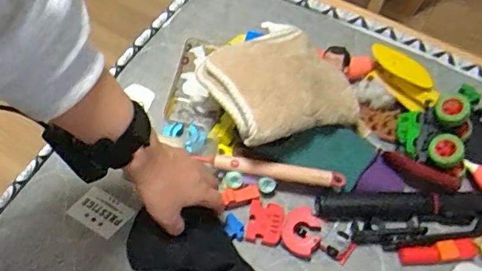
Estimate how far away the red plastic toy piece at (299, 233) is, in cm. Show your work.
Opposite edges: (302, 206), (302, 259)
Actual size ≈ 6.1 cm
Apparent size = 259 − 206 = 53 px
Focal length ≈ 500 px
Depth = focal length × actual size ÷ apparent size = 500 × 6.1 ÷ 53 = 57.5 cm
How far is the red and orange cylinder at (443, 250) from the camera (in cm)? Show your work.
Opposite edges: (397, 256), (478, 248)
Actual size ≈ 9.3 cm
Apparent size = √((478 − 397)² + (256 − 248)²) = 81 px
Depth = focal length × actual size ÷ apparent size = 500 × 9.3 ÷ 81 = 57.4 cm
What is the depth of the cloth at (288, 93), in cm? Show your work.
Opposite edges: (224, 112), (336, 67)
Actual size ≈ 14.0 cm
Apparent size = √((336 − 224)² + (112 − 67)²) = 121 px
Depth = focal length × actual size ÷ apparent size = 500 × 14.0 ÷ 121 = 57.9 cm
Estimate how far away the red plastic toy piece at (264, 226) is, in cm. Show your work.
Opposite edges: (271, 202), (263, 245)
Actual size ≈ 5.2 cm
Apparent size = √((271 − 263)² + (245 − 202)²) = 44 px
Depth = focal length × actual size ÷ apparent size = 500 × 5.2 ÷ 44 = 59.1 cm
